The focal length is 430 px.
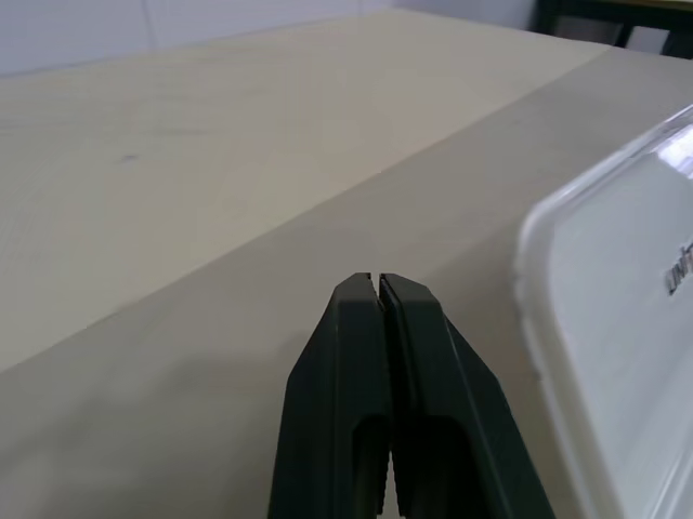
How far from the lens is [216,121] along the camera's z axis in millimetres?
331

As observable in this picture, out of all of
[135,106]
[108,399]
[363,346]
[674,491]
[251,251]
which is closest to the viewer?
[363,346]

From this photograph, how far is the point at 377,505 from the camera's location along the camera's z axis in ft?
0.21

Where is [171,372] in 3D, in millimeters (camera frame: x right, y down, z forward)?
(-61, 39, 150)

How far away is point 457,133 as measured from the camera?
328 mm

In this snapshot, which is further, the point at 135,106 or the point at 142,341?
the point at 135,106

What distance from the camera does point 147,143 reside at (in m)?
0.30

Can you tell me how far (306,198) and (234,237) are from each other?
0.05 m

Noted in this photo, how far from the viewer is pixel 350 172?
0.898 feet

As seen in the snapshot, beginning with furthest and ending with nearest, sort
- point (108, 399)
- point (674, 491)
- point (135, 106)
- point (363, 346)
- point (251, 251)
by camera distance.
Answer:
point (135, 106) → point (251, 251) → point (108, 399) → point (674, 491) → point (363, 346)

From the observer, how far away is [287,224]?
0.740 ft

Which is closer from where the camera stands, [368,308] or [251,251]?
[368,308]

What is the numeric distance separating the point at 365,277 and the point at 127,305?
0.12m

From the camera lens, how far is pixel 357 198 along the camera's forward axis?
0.25 meters

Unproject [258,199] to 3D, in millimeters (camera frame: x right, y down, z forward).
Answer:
(-50, -35, 243)

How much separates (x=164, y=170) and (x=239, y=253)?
0.10 m

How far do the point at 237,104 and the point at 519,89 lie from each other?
0.27m

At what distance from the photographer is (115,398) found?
13.7 centimetres

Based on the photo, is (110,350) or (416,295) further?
(110,350)

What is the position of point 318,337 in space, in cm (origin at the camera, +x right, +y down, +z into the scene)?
(-0.4, 1.3, 7.2)

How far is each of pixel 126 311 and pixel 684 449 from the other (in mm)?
190

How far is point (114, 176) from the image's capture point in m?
0.26
